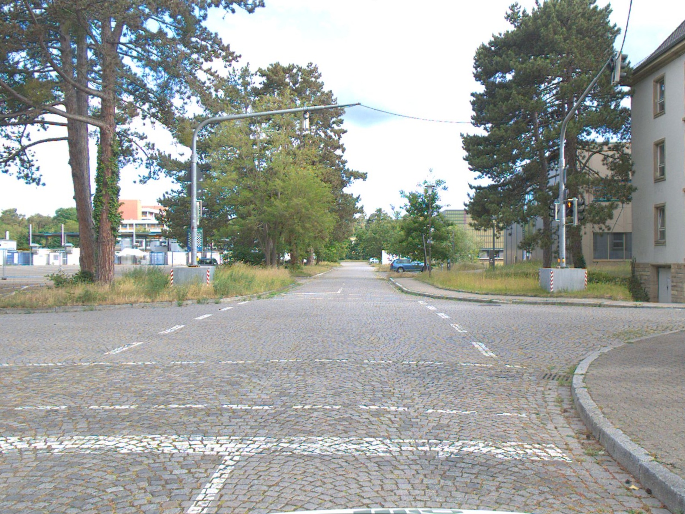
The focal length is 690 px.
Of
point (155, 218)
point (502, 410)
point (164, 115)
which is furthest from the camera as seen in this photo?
point (155, 218)

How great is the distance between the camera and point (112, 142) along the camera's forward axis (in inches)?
1014

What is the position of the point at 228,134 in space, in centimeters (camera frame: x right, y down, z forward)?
(-910, -933, 5566)

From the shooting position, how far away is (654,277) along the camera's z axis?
39.8 m

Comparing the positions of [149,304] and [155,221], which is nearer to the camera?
[149,304]

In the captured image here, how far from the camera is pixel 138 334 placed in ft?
46.5

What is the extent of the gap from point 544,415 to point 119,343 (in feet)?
27.4

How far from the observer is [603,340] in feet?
42.8

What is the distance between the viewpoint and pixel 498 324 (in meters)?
15.3

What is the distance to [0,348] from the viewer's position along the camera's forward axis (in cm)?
1240

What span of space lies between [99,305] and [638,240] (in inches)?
1286

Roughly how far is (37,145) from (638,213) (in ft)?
109

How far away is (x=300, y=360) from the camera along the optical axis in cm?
1008

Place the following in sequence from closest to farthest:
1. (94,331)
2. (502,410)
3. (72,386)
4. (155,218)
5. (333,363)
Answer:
(502,410) < (72,386) < (333,363) < (94,331) < (155,218)

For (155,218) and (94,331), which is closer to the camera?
(94,331)

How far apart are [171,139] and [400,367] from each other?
21.5 metres

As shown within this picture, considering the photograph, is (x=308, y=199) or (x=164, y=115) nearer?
(x=164, y=115)

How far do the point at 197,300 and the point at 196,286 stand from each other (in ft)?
3.54

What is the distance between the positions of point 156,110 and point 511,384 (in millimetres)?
26760

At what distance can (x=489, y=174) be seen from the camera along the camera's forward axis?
45.1 meters

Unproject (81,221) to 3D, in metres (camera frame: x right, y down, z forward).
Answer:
(-9.91, -1.29, 26.79)

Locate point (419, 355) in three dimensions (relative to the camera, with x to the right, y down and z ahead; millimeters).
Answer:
(1215, 1472, 10822)

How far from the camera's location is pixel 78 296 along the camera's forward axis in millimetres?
21906
